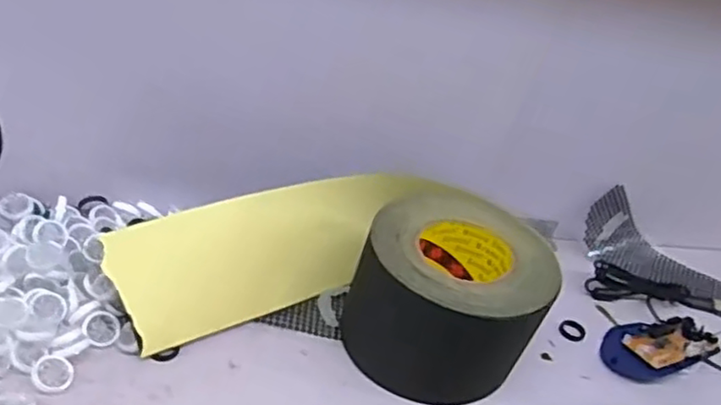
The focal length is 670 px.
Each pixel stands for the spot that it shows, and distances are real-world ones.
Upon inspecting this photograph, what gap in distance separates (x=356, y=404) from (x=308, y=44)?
1.210ft

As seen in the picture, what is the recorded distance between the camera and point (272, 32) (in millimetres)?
683

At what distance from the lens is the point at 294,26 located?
686 mm

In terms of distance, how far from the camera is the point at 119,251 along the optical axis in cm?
50.0

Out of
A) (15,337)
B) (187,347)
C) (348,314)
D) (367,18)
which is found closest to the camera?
(15,337)

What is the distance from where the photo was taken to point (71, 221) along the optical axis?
0.573 meters

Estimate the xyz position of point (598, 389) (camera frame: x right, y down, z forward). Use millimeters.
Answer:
(211, 166, 587)

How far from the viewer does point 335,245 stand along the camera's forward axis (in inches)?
23.74

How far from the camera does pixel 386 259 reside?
0.496 metres

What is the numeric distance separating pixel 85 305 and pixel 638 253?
60.6 cm

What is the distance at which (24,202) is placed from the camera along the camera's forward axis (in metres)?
0.571

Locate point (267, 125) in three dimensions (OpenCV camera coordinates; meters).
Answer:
(-0.097, -0.078, 0.710)

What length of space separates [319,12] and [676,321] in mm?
459

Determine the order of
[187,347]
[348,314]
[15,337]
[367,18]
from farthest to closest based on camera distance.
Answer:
1. [367,18]
2. [348,314]
3. [187,347]
4. [15,337]

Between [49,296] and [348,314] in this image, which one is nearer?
[49,296]

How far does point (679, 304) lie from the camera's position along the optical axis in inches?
27.70

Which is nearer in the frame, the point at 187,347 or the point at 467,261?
the point at 187,347

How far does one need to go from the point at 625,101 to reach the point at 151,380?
1.790 ft

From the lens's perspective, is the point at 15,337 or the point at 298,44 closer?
the point at 15,337

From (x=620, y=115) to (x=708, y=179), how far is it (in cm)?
29.4

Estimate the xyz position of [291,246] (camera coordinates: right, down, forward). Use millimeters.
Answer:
(-60, 39, 574)

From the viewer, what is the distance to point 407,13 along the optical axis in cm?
68.8
